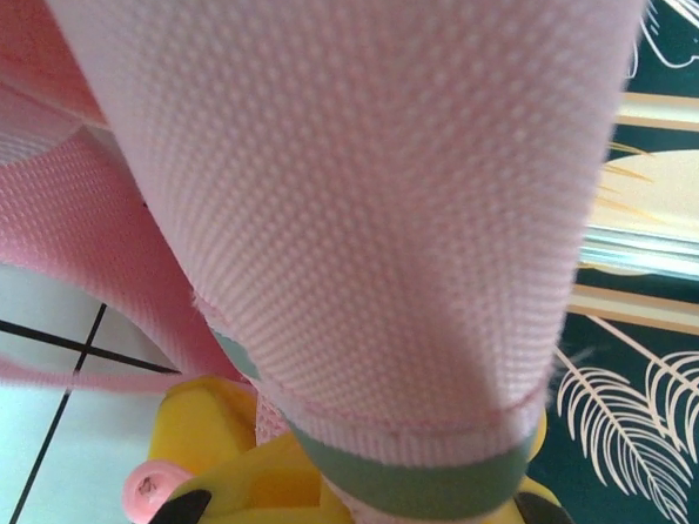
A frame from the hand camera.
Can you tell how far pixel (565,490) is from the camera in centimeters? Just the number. 57.0
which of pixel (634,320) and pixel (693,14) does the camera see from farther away pixel (634,320)
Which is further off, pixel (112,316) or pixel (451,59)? pixel (112,316)
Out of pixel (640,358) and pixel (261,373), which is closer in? pixel (261,373)
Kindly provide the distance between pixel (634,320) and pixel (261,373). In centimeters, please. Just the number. 69.9
